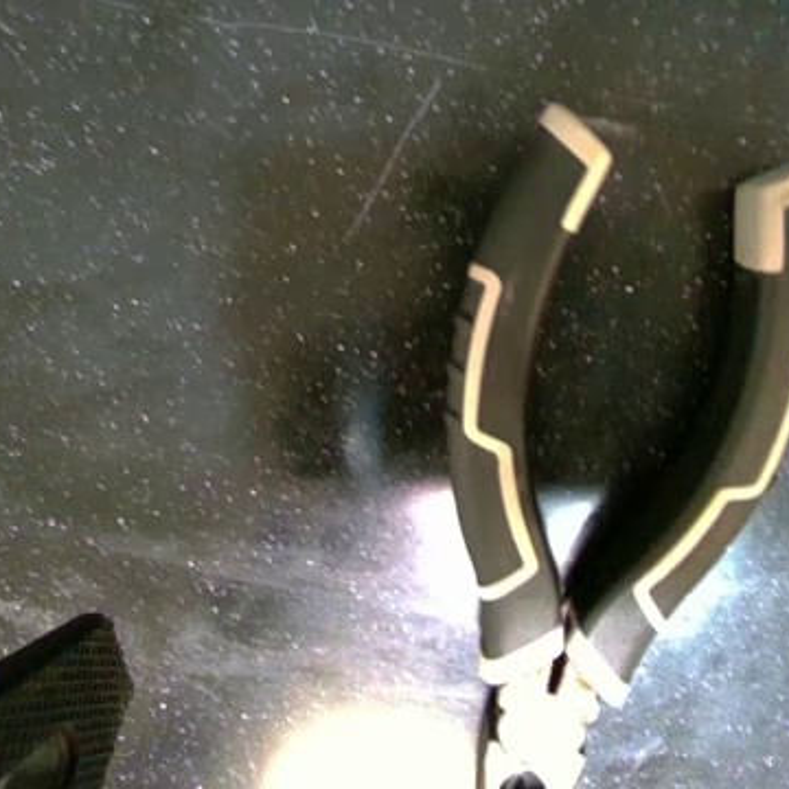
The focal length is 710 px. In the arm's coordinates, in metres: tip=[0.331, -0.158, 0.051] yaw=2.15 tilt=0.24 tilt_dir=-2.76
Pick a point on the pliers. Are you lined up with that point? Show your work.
Pliers: pixel (568, 634)
Spot straight below the gripper: (454, 535)
Error right in the picture ≈ 0.020 m
Error up in the picture ≈ -0.013 m
Picture right, in the arm's axes = (cos(yaw), sin(yaw)) = (cos(2.15), sin(2.15)) = (-0.547, 0.837)
Picture up, in the arm's axes = (-sin(yaw), cos(yaw)) = (-0.837, -0.547)
Move = error right · picture right + error up · picture up = 0.020 · (-0.547, 0.837) + (-0.013) · (-0.837, -0.547) = (0.000, 0.024) m
Target = tip + move = (0.331, -0.158) + (0.000, 0.024) = (0.331, -0.134) m
Distance to move = √(0.000² + 0.024²) = 0.024 m
Lined up (within 0.02 m)? 0.024 ≥ 0.02, so no
